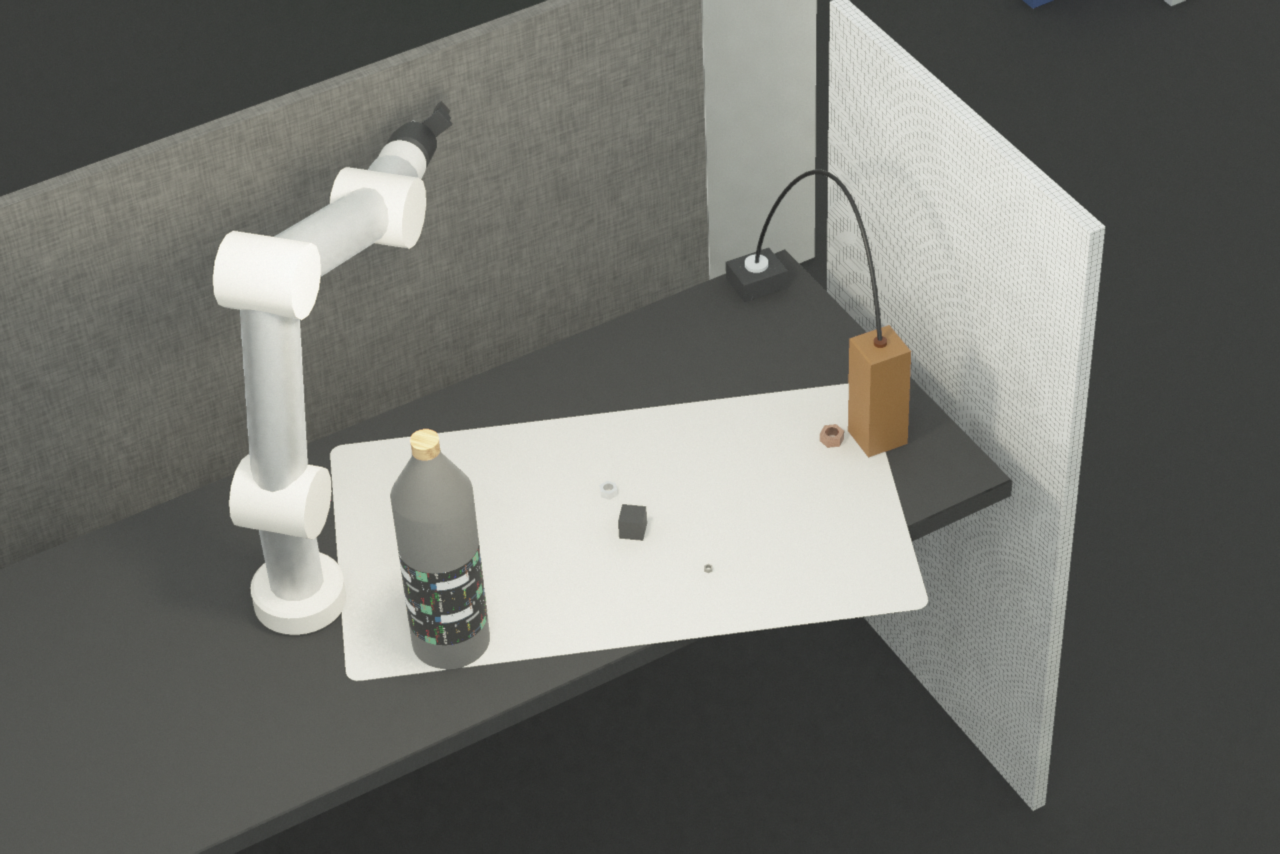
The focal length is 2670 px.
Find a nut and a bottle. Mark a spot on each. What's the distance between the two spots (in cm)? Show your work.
Nut: pixel (834, 432), depth ≈ 319.9 cm
Bottle: pixel (440, 557), depth ≈ 283.6 cm
Difference in the image plane ≈ 46.3 cm
Depth difference = 319.9 - 283.6 = 36.3 cm
Distance = √(difference in the image plane² + depth difference²) = √(46.3² + 36.3²) = 58.8 cm
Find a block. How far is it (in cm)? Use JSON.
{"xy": [632, 522], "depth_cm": 307.2}
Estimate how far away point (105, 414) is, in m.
3.333
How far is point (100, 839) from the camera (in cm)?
280.7
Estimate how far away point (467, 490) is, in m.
2.819
